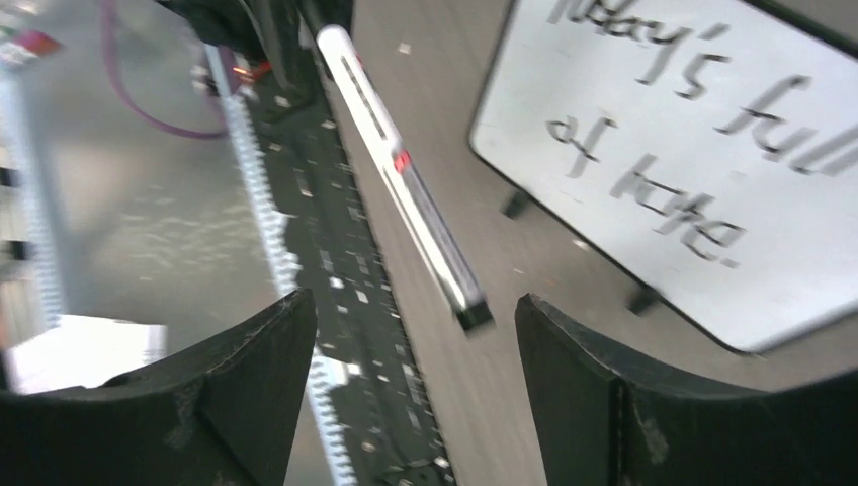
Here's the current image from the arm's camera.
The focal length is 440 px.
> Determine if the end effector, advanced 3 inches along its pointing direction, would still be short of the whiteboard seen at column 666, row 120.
yes
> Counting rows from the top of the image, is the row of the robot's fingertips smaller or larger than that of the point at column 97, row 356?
smaller
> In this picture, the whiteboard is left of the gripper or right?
right
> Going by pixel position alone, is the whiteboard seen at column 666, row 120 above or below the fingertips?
above
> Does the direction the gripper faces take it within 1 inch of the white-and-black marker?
no
